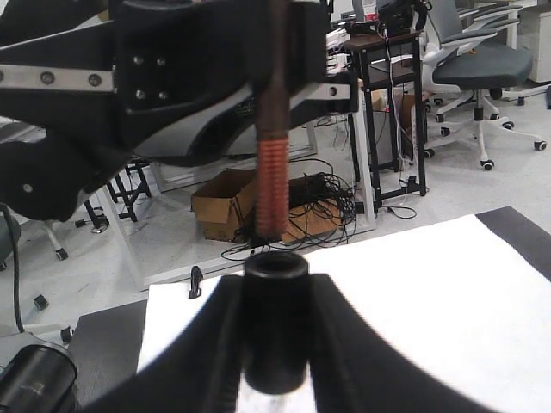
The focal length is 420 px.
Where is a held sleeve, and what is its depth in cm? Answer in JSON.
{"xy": [276, 343], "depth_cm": 10.6}
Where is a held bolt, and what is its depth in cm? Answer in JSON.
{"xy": [274, 171], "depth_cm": 10.8}
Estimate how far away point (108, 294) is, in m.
2.066
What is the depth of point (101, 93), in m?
0.158
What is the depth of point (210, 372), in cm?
7.1
